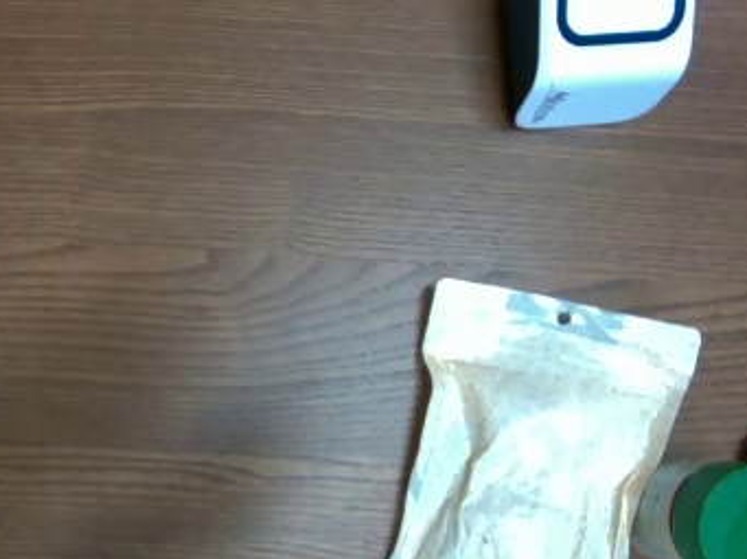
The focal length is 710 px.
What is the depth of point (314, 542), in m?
0.43
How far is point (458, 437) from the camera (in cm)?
41.9
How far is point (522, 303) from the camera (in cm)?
42.4
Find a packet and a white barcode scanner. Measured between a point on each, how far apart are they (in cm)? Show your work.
Packet: at (559, 375), depth ≈ 41.9 cm
White barcode scanner: at (599, 36), depth ≈ 38.5 cm
Difference across the image ≈ 18.5 cm
Depth difference = 41.9 - 38.5 = 3.4 cm
Total distance = √(difference across the image² + depth difference²) = √(18.5² + 3.4²) = 18.8 cm
